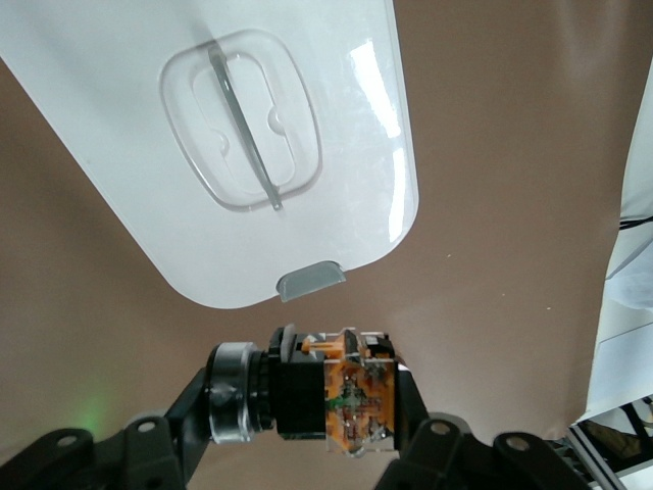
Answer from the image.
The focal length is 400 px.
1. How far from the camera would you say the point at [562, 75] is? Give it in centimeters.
The depth is 47.4 centimeters.
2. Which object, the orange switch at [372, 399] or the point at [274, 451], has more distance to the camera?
The point at [274, 451].
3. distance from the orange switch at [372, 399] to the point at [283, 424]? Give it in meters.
Roughly 0.031 meters in a straight line.
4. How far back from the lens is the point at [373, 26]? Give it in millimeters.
About 259 millimeters from the camera.
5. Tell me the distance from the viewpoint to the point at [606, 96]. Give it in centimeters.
The depth is 50.4 centimeters.
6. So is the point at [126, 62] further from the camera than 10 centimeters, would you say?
yes
